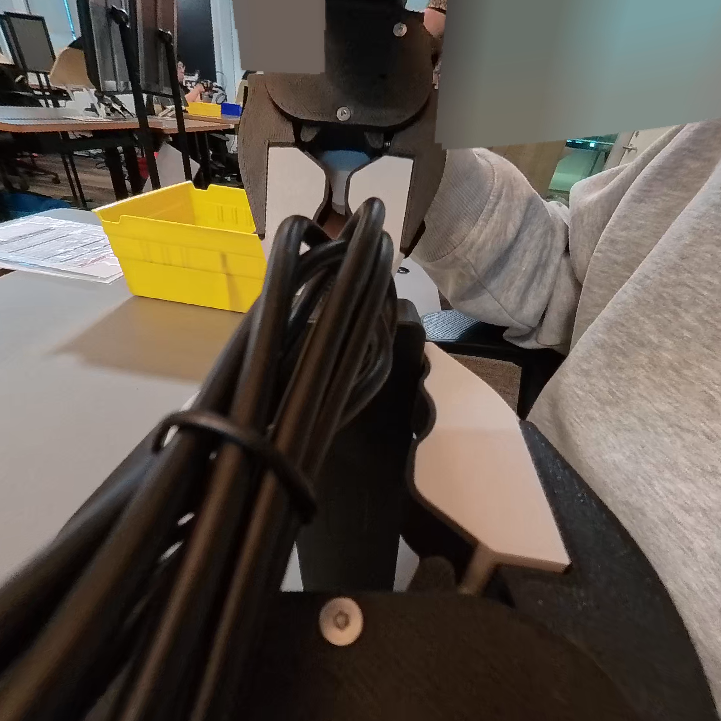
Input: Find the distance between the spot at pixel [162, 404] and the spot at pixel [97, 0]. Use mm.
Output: 1063 mm
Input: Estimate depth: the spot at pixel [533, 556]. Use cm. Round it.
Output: 6 cm
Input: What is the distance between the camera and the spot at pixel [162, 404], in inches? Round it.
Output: 12 in
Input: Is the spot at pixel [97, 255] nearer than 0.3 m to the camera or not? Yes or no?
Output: no
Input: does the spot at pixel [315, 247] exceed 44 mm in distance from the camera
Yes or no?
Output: yes
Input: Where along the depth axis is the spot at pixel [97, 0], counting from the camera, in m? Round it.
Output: 0.81 m
